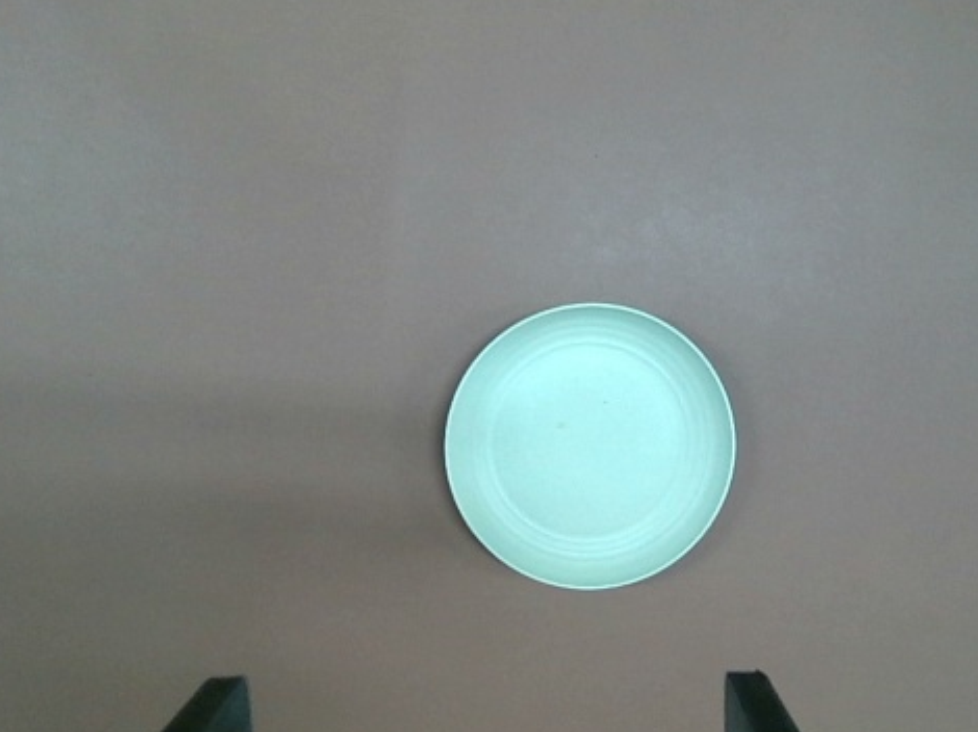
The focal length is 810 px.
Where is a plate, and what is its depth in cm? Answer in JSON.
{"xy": [589, 433], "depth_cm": 63.8}
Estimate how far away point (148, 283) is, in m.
0.627
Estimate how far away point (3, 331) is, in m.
0.631
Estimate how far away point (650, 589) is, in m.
0.656
